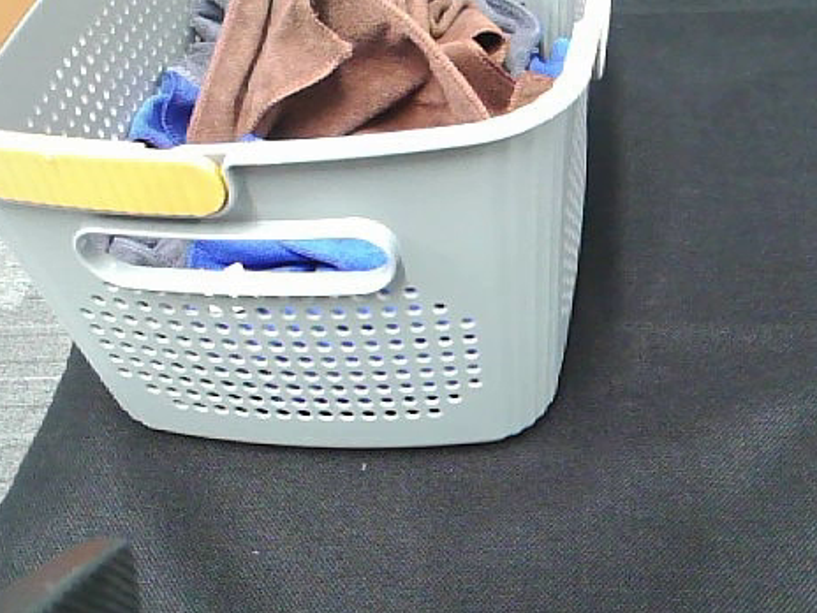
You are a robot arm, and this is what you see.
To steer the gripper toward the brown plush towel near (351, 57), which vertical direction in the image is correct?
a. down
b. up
b
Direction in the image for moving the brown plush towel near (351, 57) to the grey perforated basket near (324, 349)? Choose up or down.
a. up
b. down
b
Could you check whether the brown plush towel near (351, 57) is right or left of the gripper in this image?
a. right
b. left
b
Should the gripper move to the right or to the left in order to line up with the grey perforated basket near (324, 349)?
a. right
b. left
b
